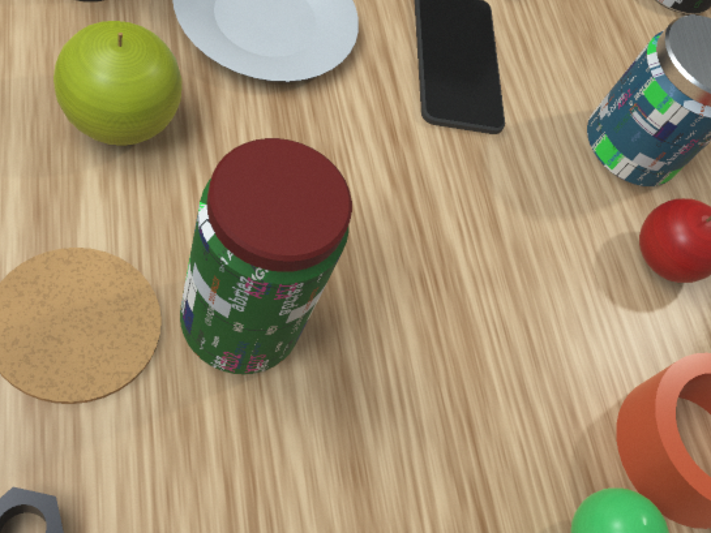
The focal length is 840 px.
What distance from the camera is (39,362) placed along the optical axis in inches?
19.16

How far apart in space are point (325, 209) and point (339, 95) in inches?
10.06

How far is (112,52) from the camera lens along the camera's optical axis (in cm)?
51.5

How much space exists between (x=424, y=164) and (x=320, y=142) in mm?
81

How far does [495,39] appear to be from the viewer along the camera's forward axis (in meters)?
0.705

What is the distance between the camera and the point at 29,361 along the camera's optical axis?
1.593ft

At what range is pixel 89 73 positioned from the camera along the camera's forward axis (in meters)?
0.511

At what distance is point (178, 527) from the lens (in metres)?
0.468

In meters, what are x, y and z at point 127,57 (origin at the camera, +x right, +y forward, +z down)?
(-0.141, 0.516, -0.129)

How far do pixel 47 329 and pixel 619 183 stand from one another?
1.461ft

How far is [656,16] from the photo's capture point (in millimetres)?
787

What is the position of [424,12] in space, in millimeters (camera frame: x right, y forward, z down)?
(58, 697, -213)

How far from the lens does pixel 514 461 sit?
0.538 m

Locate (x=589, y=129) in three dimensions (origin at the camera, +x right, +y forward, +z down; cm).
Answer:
(19.1, 68.1, -11.2)

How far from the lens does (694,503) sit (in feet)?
1.697
